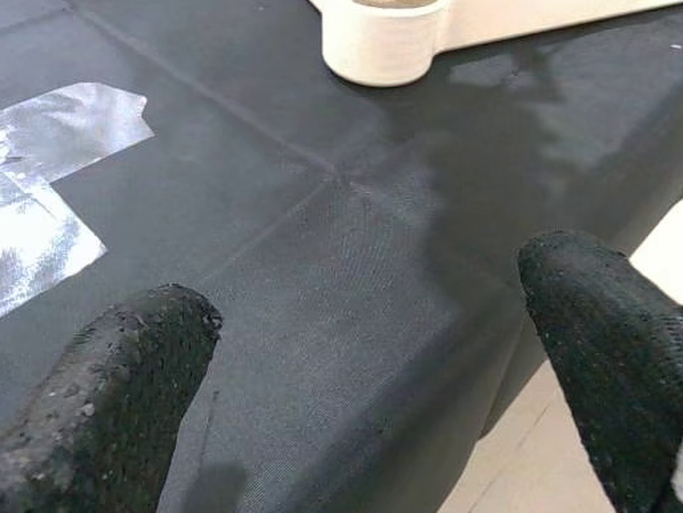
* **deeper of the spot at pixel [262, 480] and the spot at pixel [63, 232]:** spot at pixel [63, 232]
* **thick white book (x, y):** No thick white book in view.
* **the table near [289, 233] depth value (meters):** 0.229
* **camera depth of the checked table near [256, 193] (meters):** Not in this picture.
